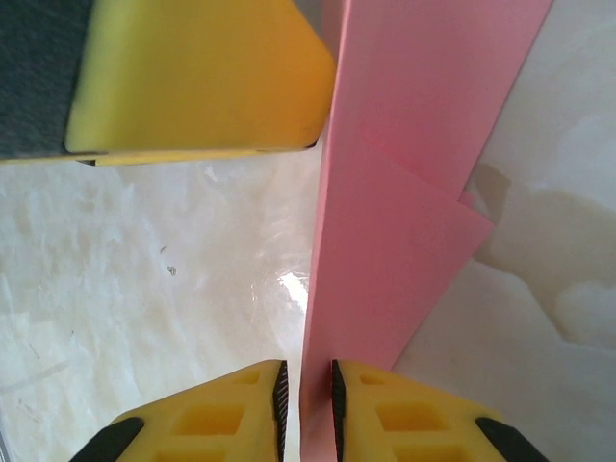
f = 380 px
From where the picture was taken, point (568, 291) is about 8.7 cm away.
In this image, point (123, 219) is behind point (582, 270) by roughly 8.5 cm.
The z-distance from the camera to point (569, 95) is 8.8 cm.
